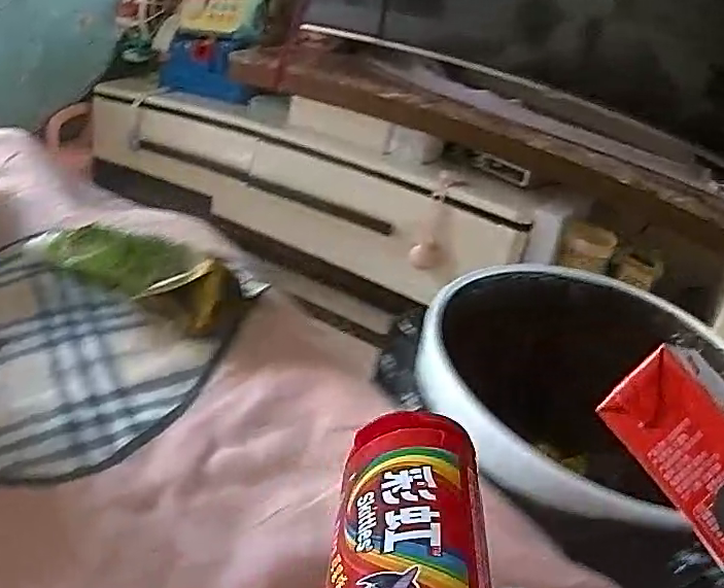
> Can you tell me whether pixel (626, 248) or pixel (109, 182) is closer to the camera?
pixel (626, 248)
> Can you tell me whether pixel (431, 344) or pixel (53, 63) is closer to the camera?
pixel (431, 344)
> Can you tell me whether pixel (341, 378) or pixel (508, 413) is closer to the camera?
pixel (341, 378)
> How far apart, point to point, are pixel (431, 344) and pixel (508, 413) (mm)? A rough figure will do.
139
